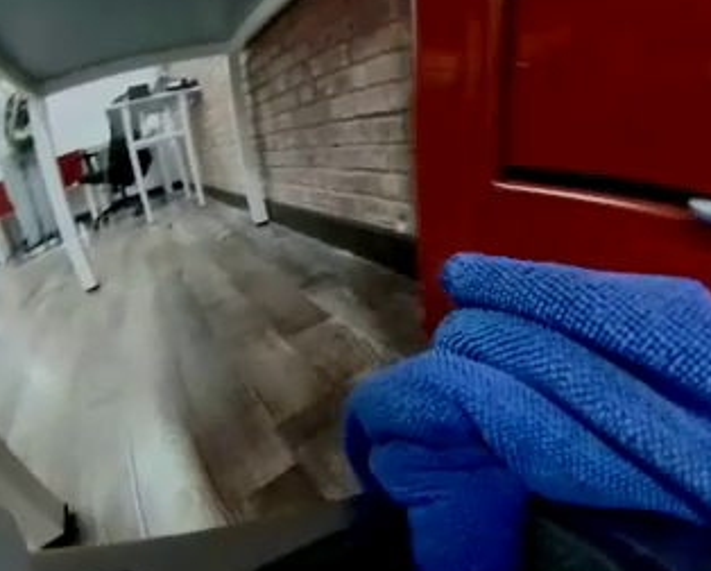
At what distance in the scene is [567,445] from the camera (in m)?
0.068

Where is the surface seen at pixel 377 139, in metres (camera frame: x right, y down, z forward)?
(0.035, -0.315, 0.729)

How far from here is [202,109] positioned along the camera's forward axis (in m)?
2.033

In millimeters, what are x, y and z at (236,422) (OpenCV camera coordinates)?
(-172, 185, 473)

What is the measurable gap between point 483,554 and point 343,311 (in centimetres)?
62.6

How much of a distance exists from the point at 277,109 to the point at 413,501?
1267 millimetres

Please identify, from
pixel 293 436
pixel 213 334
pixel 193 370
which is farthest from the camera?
pixel 213 334

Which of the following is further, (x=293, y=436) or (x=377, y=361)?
(x=377, y=361)

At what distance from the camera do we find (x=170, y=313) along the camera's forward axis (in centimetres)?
84.8

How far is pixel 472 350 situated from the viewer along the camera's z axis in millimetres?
86

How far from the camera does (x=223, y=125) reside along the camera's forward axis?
170.8 centimetres

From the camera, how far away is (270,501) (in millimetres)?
348

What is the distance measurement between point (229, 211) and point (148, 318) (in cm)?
113.9

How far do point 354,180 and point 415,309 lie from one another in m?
0.395

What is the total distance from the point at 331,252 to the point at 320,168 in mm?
241

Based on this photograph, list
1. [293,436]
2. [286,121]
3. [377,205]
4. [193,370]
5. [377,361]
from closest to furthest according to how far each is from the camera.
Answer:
[293,436], [377,361], [193,370], [377,205], [286,121]

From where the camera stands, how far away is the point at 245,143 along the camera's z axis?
1412 mm

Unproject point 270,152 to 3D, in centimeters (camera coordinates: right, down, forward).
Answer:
(-33.2, -49.3, 131.3)

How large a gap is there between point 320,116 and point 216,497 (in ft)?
2.862

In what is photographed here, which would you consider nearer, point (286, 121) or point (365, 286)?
point (365, 286)

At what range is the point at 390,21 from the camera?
57.7cm

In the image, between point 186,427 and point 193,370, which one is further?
point 193,370

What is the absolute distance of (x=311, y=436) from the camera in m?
0.422
